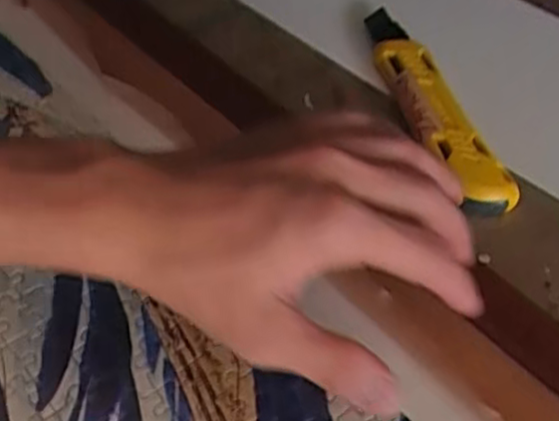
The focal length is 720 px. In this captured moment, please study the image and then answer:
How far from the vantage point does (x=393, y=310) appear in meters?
0.31

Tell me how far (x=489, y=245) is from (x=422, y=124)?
76mm

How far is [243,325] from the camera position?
24.5 cm

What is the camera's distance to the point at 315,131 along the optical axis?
0.919 feet

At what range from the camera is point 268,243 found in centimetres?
24.2

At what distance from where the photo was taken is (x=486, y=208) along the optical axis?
0.38 metres

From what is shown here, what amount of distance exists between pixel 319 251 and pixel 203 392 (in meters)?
0.10

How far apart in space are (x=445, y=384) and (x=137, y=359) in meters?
0.13

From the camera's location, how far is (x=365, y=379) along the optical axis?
10.40 inches

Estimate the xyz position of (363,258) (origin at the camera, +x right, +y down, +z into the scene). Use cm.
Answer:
(2.9, 1.7, 25.0)

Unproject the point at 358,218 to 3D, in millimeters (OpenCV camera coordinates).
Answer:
(27, 3, 245)

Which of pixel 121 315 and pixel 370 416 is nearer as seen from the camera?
pixel 370 416

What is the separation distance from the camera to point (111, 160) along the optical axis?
0.25 m

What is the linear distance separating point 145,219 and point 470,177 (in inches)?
7.66

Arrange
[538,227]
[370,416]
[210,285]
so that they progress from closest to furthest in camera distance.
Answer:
[210,285] → [370,416] → [538,227]

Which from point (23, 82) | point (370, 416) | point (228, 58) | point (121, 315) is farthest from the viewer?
point (228, 58)

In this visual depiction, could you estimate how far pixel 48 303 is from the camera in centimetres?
32.4

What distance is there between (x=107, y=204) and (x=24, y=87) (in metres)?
0.20

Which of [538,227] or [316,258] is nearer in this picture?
[316,258]

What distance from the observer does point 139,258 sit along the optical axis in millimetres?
239

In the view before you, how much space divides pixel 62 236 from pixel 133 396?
0.298 feet

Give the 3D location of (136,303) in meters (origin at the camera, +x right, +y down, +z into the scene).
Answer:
(-0.065, 0.042, 0.327)

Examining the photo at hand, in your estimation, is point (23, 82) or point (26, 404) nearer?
point (26, 404)
